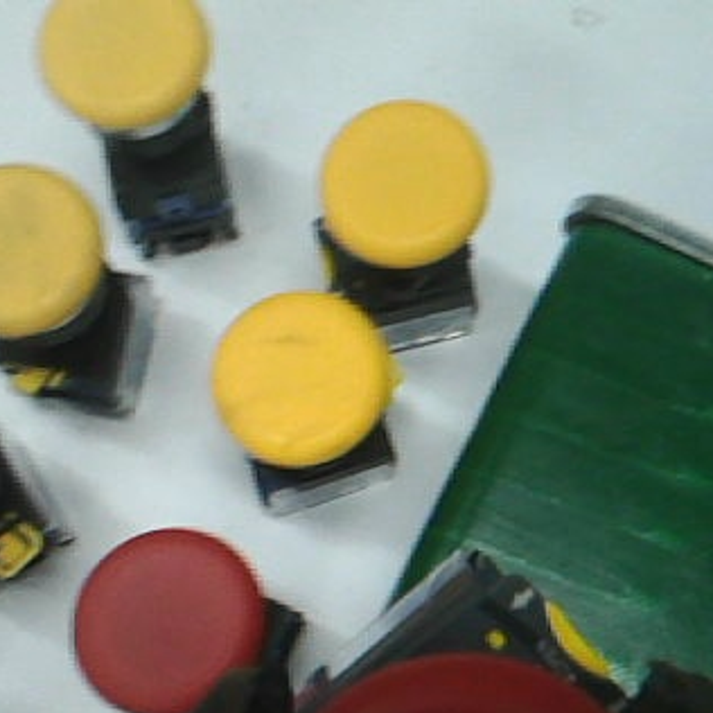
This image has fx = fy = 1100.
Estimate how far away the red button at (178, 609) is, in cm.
21.5
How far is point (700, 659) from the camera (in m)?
0.235
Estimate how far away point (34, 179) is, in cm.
24.2
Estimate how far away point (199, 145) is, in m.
0.281
